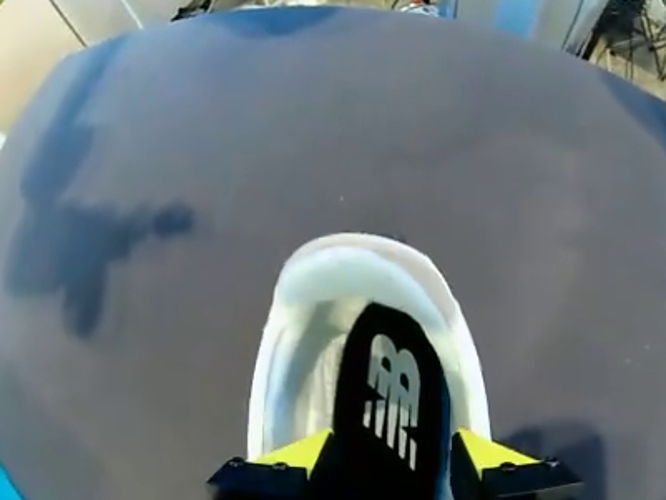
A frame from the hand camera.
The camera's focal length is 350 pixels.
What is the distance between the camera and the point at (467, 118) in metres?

0.242 m

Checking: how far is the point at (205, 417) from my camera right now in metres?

0.200 m

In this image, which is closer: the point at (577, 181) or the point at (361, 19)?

the point at (577, 181)

